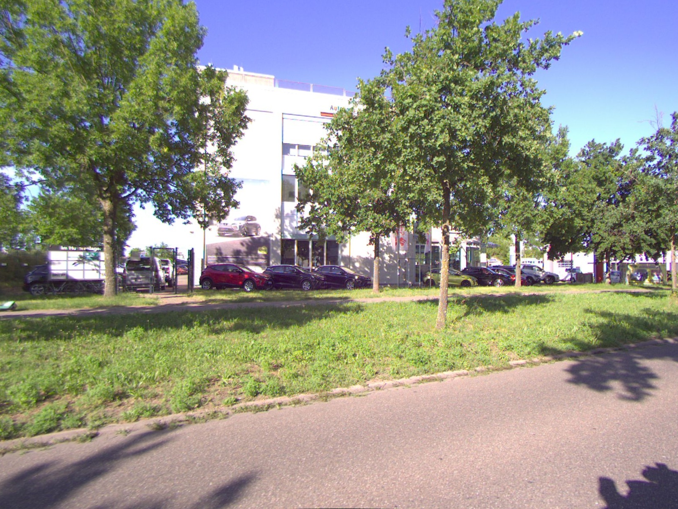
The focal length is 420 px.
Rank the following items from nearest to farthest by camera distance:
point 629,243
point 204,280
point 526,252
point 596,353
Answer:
point 596,353 → point 204,280 → point 629,243 → point 526,252

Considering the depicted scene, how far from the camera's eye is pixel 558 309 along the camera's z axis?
13.1 meters

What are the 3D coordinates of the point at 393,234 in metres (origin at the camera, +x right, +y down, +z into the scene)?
(3.66, -1.29, 28.11)

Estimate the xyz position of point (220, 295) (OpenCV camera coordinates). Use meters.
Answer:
(-4.92, 1.62, 17.31)

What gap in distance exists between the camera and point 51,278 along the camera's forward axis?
56.7ft

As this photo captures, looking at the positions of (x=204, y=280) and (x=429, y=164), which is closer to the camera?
(x=429, y=164)

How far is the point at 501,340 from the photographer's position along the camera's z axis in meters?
7.63

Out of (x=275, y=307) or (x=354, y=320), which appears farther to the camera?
(x=275, y=307)

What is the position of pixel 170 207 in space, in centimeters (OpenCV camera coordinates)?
(-799, -213, 1993)

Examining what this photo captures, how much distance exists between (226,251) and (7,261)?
12418 millimetres

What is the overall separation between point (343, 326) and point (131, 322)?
483cm

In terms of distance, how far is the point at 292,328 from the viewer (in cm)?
940

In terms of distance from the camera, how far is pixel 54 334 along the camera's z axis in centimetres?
801

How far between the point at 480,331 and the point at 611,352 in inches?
100

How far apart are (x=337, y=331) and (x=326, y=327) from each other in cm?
97

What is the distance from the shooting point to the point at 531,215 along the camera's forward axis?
2764cm

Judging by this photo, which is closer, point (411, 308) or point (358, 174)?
point (358, 174)

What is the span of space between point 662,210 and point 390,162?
11634 mm

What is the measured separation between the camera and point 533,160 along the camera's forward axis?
11016 mm

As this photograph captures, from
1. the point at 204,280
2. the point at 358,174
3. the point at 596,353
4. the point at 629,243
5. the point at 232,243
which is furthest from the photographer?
the point at 629,243

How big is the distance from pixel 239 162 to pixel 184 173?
1342 centimetres

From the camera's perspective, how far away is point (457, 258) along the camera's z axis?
36.6 m

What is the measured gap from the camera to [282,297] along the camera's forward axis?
55.2 feet
